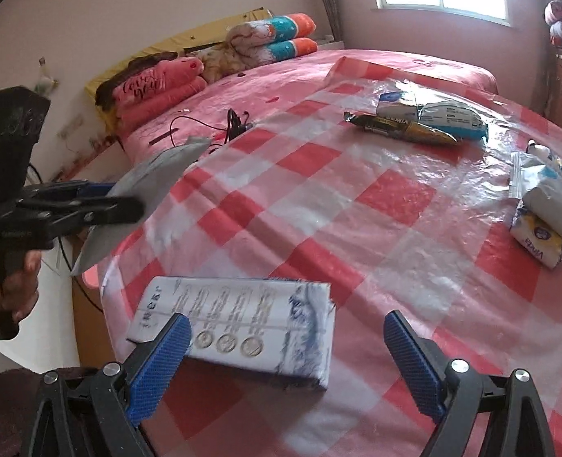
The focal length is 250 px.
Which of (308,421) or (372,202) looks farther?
(372,202)

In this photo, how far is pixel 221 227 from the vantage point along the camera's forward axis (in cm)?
23.3

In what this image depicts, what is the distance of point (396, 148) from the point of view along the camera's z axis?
246mm

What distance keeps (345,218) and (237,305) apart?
11.1cm

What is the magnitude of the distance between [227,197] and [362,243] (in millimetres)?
151

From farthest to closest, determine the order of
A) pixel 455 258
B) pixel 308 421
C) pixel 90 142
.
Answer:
pixel 90 142 > pixel 455 258 > pixel 308 421

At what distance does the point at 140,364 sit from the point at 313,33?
10.125 ft

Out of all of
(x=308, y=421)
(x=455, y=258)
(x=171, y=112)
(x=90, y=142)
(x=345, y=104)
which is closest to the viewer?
(x=308, y=421)

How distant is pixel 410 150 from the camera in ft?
0.781

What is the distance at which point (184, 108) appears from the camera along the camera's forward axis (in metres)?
1.269

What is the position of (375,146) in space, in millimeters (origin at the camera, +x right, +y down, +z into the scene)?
(104, -93, 258)

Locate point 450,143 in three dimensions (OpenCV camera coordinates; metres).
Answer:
(0.181, -0.095, 0.216)

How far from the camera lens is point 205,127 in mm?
830

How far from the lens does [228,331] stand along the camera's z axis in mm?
123

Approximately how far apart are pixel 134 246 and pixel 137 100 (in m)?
1.504

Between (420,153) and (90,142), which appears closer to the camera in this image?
(420,153)

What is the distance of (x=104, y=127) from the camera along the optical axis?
1602 mm

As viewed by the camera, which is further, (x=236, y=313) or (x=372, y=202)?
(x=372, y=202)

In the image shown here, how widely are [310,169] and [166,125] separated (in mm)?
1120

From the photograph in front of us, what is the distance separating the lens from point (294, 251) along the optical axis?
18.9 cm

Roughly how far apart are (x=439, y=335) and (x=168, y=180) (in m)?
0.195

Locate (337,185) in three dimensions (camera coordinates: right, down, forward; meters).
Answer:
(0.053, -0.041, 0.229)

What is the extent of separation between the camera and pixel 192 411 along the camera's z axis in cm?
12.3
